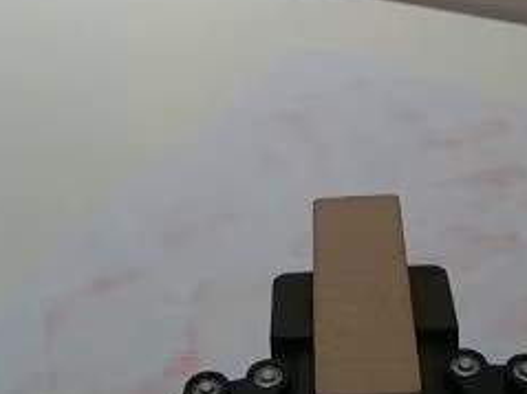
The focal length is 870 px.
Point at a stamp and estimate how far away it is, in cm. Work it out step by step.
Position in the image: (362, 311)
Edges: (311, 339), (417, 332)
Size in the image = √((417 - 311)² + (339 - 332)²) = 106 px
True size ≈ 1.9 cm
Distance = focal length · true size / size in the image = 870 · 1.9 / 106 = 15.6 cm
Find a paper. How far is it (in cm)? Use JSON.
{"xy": [517, 183], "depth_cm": 35.1}
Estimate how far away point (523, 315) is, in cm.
29.2
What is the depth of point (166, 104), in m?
0.396
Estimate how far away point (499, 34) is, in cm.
45.3
